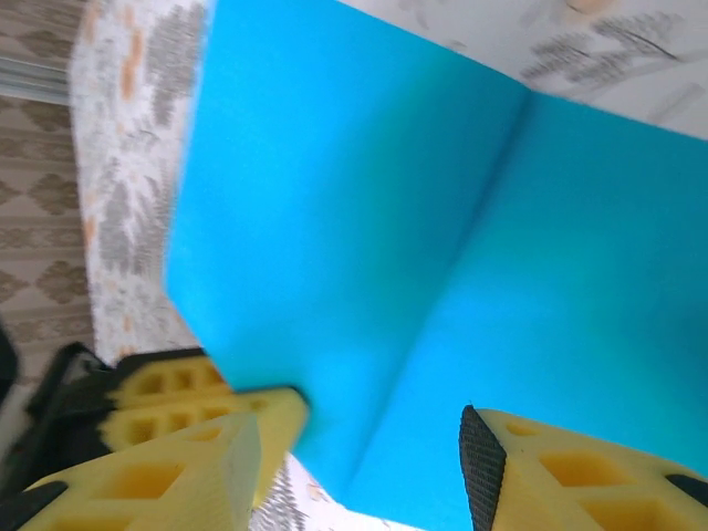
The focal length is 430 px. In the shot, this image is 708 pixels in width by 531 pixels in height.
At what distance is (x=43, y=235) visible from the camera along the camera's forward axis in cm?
66.3

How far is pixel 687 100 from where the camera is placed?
9.8 cm

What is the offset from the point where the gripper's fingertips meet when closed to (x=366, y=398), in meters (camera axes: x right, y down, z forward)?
(0.002, 0.015, 0.070)

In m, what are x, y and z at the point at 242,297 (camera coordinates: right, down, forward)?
(-0.035, 0.010, 0.131)

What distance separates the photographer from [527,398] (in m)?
0.132

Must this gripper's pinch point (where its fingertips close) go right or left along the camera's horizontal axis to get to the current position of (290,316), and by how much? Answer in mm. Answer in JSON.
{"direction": "left", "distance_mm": 22}

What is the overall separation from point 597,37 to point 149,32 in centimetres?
37.2

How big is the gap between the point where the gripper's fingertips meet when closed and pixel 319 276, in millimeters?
51

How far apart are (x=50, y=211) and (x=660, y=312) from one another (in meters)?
0.804

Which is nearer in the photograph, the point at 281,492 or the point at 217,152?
the point at 217,152

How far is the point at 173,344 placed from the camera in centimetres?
36.6

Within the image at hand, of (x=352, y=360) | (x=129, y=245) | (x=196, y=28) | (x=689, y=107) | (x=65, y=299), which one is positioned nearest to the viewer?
(x=689, y=107)

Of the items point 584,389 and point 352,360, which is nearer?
point 584,389

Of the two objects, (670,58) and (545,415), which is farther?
(545,415)

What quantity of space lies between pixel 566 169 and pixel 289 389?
4.49 inches

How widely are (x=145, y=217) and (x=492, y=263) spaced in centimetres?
36.1

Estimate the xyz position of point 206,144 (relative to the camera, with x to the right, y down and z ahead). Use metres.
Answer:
(-0.038, -0.030, 0.107)

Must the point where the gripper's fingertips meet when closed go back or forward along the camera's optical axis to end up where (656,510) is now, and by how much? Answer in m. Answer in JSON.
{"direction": "back", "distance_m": 0.036}

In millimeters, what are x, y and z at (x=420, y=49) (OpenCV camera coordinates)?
(16, -53, 105)

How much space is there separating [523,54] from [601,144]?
36 mm

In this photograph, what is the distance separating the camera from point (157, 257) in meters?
0.381

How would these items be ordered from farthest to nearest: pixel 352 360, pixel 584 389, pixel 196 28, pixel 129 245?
pixel 129 245 > pixel 196 28 > pixel 352 360 > pixel 584 389

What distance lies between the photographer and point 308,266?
12.8 centimetres

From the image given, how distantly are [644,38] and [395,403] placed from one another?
0.137 meters

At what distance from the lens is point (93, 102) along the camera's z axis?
525 mm

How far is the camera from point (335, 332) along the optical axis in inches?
5.69

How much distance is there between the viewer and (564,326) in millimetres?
123
